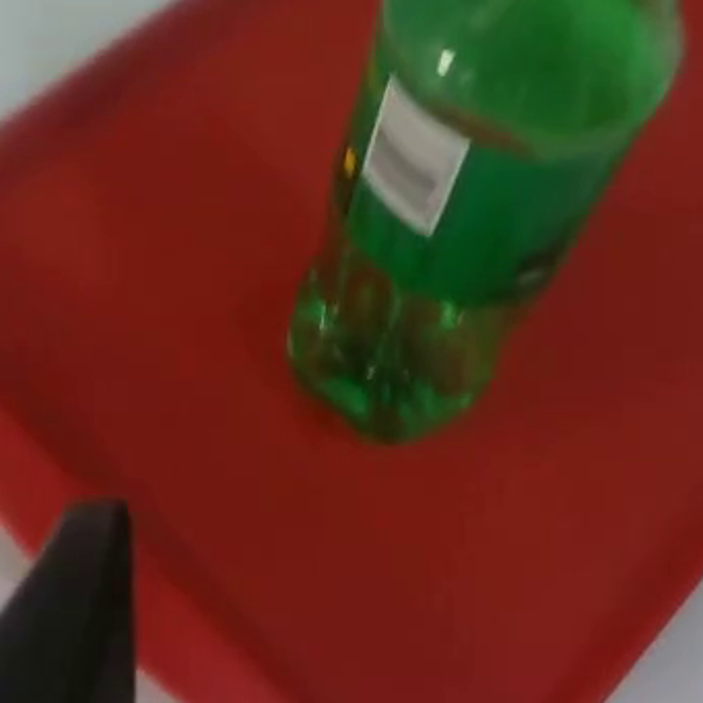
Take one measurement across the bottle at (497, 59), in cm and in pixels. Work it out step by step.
Actual size ≈ 5.9 cm
Opposite edges: (380, 26), (658, 105)
Size in the image = sqrt((658 - 380)^2 + (105 - 26)^2) = 289 px
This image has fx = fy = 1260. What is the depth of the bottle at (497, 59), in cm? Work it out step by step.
Distance = focal length * actual size / size in the image = 1260 * 5.9 / 289 = 25.7 cm
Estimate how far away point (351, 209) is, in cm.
32.1
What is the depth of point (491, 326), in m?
0.34
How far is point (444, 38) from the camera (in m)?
0.26
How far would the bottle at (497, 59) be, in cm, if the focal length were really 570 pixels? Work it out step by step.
Distance = focal length * actual size / size in the image = 570 * 5.9 / 289 = 11.6 cm
